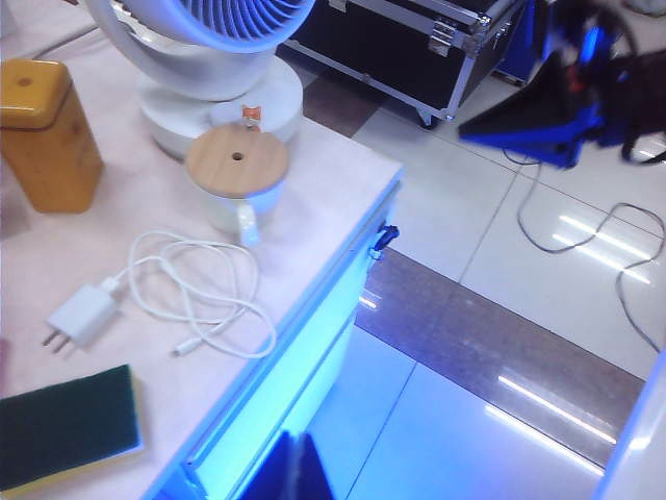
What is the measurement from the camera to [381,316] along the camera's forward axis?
1346mm

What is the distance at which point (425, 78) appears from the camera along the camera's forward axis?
69.08 inches

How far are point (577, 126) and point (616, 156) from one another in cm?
189.3

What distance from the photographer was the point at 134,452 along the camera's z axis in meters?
0.386

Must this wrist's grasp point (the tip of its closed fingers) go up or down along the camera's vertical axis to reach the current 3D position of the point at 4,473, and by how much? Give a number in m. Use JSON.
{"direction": "down", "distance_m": 0.123}

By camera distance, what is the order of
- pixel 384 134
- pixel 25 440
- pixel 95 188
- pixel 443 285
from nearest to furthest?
pixel 25 440, pixel 95 188, pixel 443 285, pixel 384 134

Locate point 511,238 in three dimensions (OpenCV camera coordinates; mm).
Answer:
(571, -45, 1596)

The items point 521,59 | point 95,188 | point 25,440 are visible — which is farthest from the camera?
point 521,59

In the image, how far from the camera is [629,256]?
160.6 cm

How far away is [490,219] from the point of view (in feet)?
5.386

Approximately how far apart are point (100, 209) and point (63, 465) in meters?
0.280

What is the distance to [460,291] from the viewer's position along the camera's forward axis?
1433 millimetres

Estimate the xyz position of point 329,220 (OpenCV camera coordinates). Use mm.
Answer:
(-15, -37, 560)

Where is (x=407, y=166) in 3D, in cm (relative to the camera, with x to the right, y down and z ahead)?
(24.4, -31.8, 176.3)

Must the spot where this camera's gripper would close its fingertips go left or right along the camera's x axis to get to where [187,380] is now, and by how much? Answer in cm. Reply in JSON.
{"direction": "left", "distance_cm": 12.9}

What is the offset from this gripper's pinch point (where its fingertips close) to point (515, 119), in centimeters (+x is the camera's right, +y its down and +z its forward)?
(14.0, -13.8, 26.4)

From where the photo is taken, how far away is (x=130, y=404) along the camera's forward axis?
37.9cm

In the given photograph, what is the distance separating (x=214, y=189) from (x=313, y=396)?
0.623 m

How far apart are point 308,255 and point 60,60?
48.6cm

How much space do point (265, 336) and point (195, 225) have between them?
16.1cm

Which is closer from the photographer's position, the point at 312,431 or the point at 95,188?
the point at 95,188

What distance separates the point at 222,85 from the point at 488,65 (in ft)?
5.359

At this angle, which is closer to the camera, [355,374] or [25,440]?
[25,440]

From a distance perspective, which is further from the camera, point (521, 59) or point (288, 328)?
point (521, 59)

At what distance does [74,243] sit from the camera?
1.636 ft

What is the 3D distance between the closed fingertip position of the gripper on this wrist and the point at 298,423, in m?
0.929

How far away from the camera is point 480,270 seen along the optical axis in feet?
4.905
